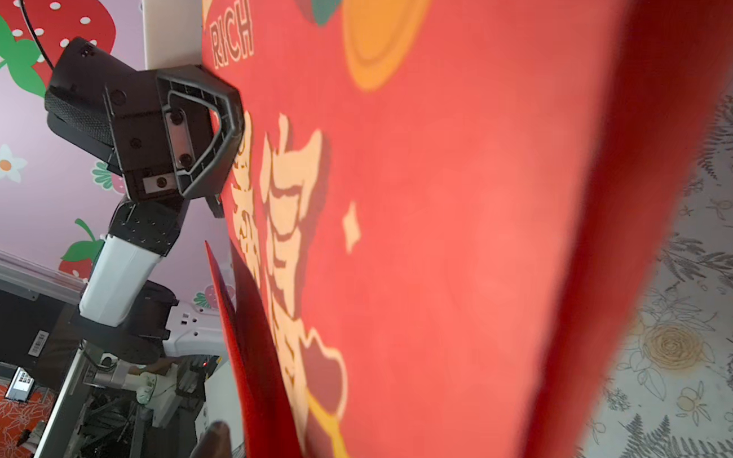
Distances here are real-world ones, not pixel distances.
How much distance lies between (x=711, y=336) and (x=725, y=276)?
49 millimetres

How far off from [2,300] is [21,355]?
118mm

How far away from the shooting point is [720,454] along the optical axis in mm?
343

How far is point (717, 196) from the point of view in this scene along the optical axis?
0.411m

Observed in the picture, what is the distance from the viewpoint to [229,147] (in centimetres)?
16.3

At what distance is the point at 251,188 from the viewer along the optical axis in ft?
0.451

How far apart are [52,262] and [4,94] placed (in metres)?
0.294

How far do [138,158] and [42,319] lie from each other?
0.808 metres

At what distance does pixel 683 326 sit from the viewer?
39.0 cm

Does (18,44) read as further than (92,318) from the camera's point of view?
Yes

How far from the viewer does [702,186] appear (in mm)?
424

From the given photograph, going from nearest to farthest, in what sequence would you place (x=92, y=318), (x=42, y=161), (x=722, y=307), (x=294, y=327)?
(x=294, y=327), (x=722, y=307), (x=92, y=318), (x=42, y=161)

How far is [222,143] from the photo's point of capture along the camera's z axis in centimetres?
16.7

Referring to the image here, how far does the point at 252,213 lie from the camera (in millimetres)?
139

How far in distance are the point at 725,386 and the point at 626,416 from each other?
0.234 ft

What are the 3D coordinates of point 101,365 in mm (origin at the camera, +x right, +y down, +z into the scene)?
(-618, 298, 782)

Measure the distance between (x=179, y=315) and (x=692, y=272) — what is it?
0.550m

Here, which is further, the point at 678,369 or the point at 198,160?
the point at 678,369

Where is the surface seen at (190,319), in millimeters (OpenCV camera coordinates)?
(-244, 116, 486)

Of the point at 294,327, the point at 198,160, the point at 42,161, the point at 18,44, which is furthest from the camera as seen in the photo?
the point at 42,161

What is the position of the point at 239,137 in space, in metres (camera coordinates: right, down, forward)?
(-0.055, -0.036, 0.154)

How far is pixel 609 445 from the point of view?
0.389m
